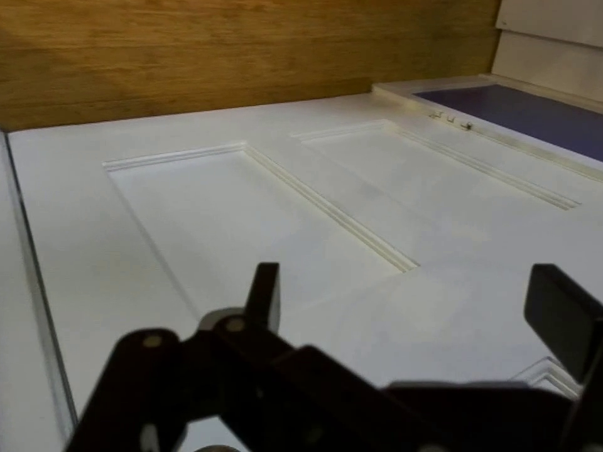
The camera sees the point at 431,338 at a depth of 47.9 centimeters.
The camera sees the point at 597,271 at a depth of 60.9 centimeters.
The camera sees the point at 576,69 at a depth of 135.8 centimeters.
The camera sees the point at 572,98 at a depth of 138.5 centimeters.
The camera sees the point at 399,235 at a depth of 66.3 centimeters.
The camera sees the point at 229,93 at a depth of 112.7 centimeters.
